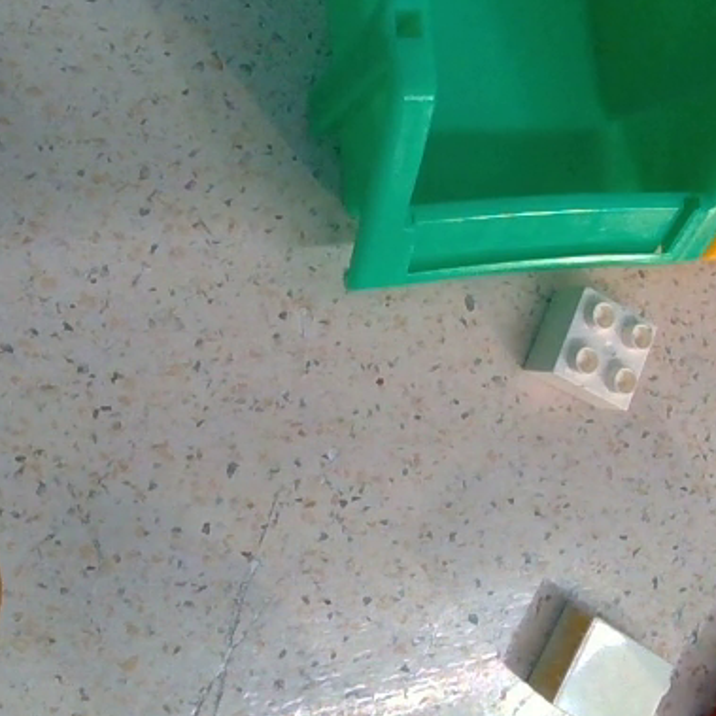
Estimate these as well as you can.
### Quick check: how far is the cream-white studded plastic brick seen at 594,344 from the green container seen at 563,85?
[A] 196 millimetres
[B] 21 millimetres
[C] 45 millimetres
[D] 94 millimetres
D

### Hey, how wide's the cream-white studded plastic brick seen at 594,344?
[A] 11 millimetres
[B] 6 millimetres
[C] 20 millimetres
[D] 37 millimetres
D

